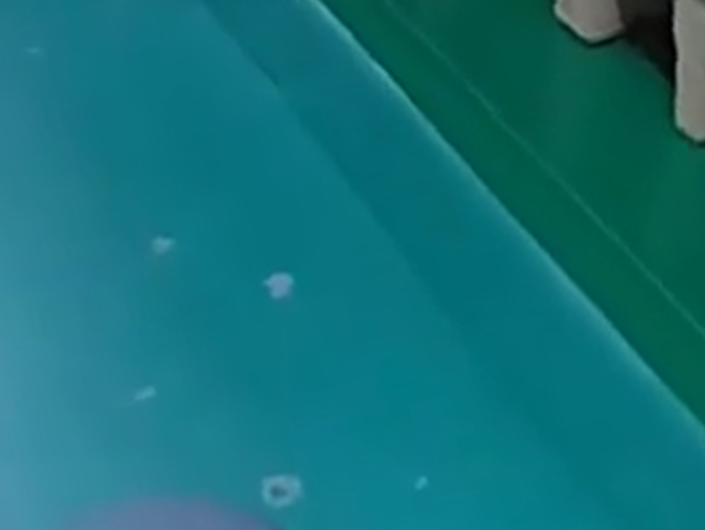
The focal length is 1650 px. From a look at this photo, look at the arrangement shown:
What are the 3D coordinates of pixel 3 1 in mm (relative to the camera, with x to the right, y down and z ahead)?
(-186, -140, 872)

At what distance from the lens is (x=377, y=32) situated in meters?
0.860

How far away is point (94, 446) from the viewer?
653mm

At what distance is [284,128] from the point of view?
2.593 feet

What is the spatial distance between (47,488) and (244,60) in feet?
0.885

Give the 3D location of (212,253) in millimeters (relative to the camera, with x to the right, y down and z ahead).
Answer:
(-61, -5, 720)

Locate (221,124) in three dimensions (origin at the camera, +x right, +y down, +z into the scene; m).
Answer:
(-0.063, -0.067, 0.787)

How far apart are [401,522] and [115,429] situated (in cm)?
12.3

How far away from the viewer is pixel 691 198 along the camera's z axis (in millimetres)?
773

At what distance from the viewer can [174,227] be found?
0.735 metres

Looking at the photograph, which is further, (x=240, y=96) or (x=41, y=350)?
(x=240, y=96)

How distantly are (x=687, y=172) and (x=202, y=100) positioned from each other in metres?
0.234

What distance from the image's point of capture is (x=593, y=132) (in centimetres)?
80.5

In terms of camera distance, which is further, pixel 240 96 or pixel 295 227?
pixel 240 96

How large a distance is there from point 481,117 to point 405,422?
23.4 centimetres

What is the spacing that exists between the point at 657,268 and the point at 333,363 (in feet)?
0.573

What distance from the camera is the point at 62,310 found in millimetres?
701

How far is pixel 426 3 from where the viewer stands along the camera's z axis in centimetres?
87.3

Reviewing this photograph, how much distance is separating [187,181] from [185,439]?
0.152m

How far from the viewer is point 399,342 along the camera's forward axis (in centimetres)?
67.0
